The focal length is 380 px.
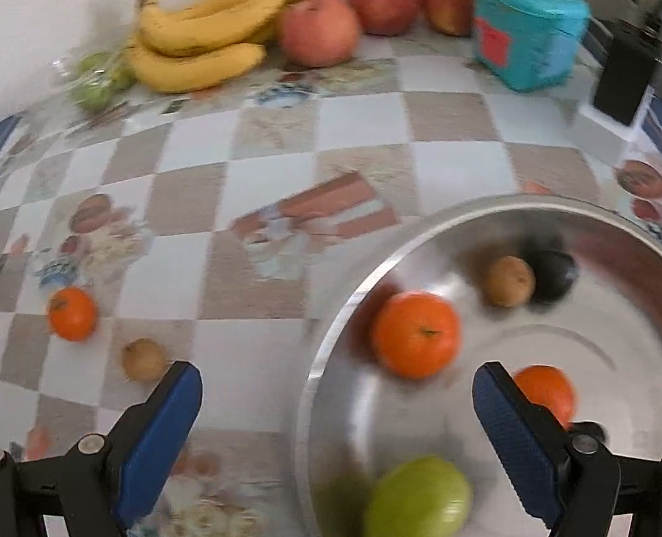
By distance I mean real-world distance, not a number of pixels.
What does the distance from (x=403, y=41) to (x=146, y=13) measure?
0.886 feet

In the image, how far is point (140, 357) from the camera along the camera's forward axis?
0.183m

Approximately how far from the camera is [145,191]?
272 millimetres

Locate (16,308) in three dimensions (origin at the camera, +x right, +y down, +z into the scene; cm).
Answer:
(-27.4, 3.6, 24.4)

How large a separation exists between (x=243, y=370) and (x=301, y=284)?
0.057 metres

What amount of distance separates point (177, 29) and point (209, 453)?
14.01 inches

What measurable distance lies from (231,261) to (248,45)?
0.219 meters

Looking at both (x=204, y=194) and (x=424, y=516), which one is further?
(x=204, y=194)

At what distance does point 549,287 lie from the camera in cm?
17.0

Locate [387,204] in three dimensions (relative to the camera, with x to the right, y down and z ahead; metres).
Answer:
(0.034, -0.039, 0.226)

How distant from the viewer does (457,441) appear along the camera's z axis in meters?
0.160

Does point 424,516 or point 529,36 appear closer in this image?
point 424,516

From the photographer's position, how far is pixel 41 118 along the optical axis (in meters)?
0.408

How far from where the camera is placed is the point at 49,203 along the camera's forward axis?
0.297 m

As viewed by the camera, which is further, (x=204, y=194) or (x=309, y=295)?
(x=204, y=194)

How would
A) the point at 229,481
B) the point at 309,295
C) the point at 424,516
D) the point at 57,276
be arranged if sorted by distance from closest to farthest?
the point at 424,516 < the point at 229,481 < the point at 309,295 < the point at 57,276

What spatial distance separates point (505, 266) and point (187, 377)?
0.495ft

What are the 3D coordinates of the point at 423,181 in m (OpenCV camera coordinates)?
(0.058, -0.055, 0.230)

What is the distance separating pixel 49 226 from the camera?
0.282m

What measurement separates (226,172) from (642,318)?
28.9 cm

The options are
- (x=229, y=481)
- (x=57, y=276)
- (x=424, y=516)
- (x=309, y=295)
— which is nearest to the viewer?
(x=424, y=516)

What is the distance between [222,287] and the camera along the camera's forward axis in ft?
0.719

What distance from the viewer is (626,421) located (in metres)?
0.142
